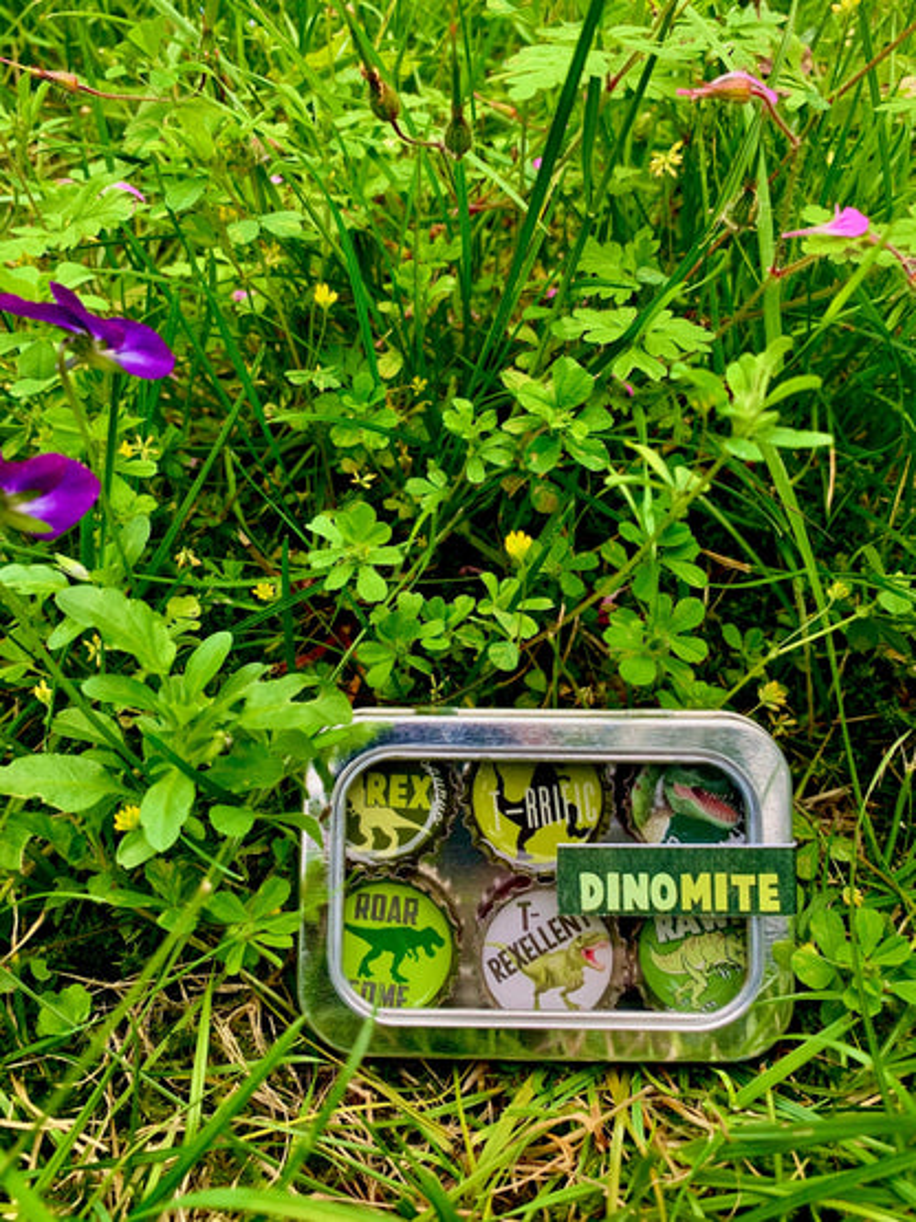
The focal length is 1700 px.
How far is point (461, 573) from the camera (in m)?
0.443
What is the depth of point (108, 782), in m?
0.374
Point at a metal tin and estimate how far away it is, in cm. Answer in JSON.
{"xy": [489, 877], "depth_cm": 41.0}
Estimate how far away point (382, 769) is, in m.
0.410
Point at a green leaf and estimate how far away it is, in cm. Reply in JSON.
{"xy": [122, 624], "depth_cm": 36.2}
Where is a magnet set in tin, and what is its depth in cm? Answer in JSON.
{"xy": [551, 886], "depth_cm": 40.8}
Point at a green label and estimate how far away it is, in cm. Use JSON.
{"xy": [677, 879], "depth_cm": 39.6}
